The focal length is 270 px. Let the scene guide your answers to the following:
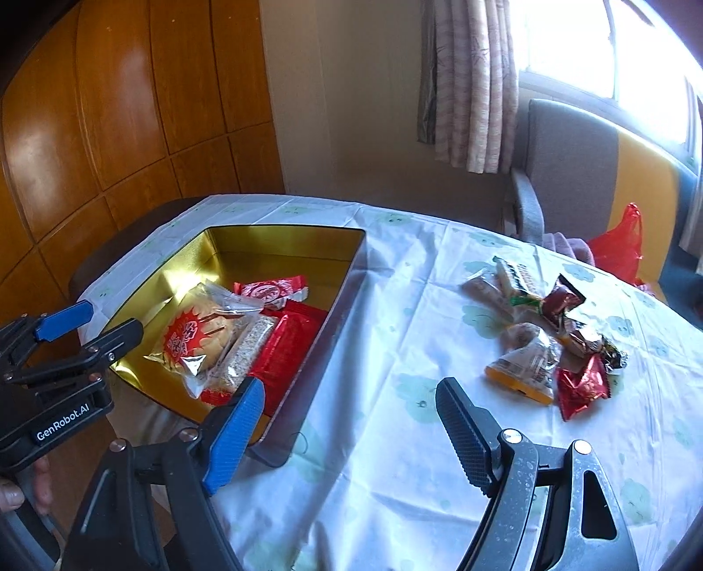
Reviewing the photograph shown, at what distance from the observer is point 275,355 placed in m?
0.236

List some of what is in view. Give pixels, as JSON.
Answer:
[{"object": "red bag", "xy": [620, 246]}]

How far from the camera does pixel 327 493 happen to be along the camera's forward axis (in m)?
0.157

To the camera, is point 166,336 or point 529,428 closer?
point 529,428

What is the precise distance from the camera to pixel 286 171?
1687mm

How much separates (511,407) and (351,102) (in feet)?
5.058

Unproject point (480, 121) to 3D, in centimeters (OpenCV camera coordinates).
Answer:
(47.3, -67.1, 72.0)

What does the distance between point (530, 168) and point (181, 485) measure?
1161 mm

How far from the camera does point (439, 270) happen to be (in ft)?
1.142

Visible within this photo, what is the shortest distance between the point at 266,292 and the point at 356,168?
4.515ft

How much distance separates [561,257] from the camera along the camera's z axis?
1.190 feet

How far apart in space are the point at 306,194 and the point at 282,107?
65.3 cm

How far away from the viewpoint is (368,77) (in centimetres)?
101.6

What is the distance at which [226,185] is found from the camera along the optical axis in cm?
134.5

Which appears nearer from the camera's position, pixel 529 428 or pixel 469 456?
pixel 469 456

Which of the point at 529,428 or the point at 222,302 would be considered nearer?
the point at 529,428

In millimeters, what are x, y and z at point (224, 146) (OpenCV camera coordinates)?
(-710, -911, 1214)

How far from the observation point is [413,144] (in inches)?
46.16
